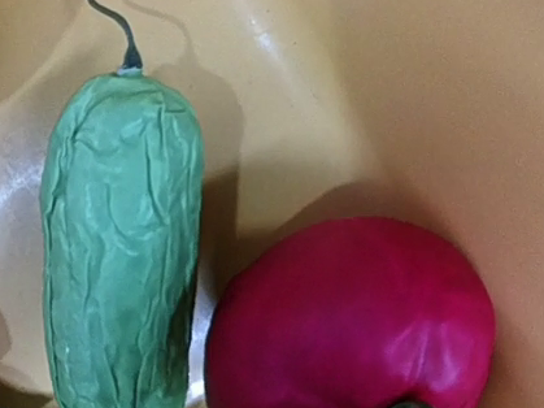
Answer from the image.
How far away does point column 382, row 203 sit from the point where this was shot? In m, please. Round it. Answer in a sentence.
The camera is separated from point column 382, row 203 by 0.13 m.
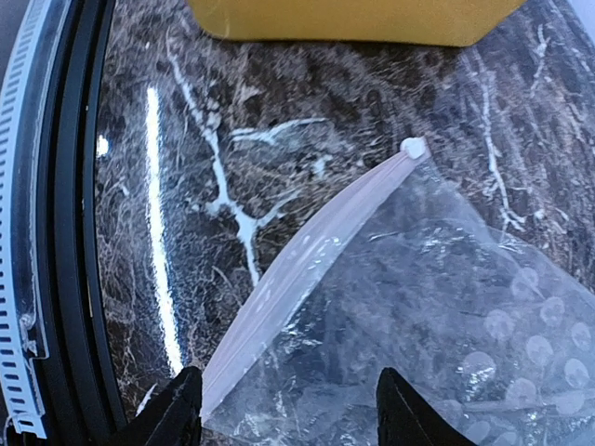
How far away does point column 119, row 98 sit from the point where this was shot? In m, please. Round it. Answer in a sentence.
The camera is separated from point column 119, row 98 by 0.22 m.
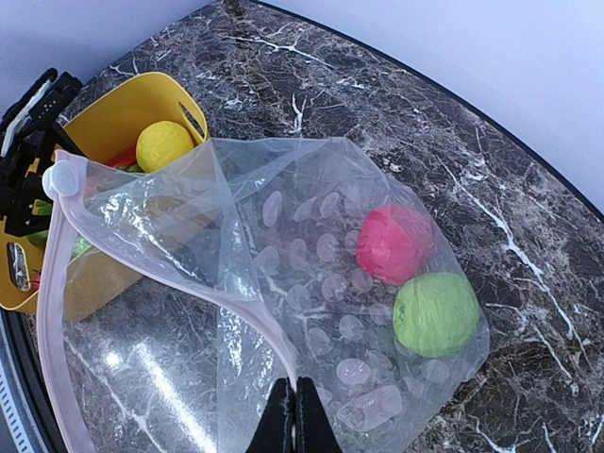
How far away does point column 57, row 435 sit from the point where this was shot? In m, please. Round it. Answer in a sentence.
The camera is separated from point column 57, row 435 by 0.28 m.
